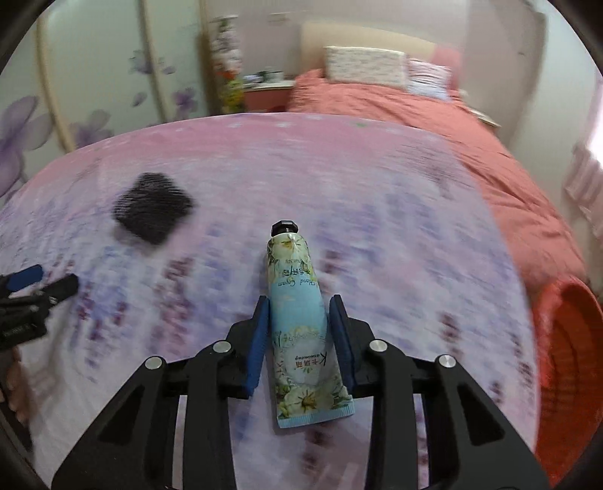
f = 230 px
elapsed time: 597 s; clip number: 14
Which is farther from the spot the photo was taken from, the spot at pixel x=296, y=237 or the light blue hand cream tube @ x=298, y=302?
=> spot at pixel x=296, y=237
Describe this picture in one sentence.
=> A black gripper is positioned around a light blue floral tube on a table with a purple and white patterned cover, with a bed in the background.
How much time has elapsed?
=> 597 seconds have elapsed.
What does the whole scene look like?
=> The scene is a bedroom with a table in front, covered in a purple, pink and white pattern, holding a floral tube and a crumpled dark cloth-like item. A black gripper reaches in from the bottom, and part of another black device shows at the left edge. Behind the table are a bed with coral bedding and pillows, pale panels with purple flowers, and an orange-red basket on the right.
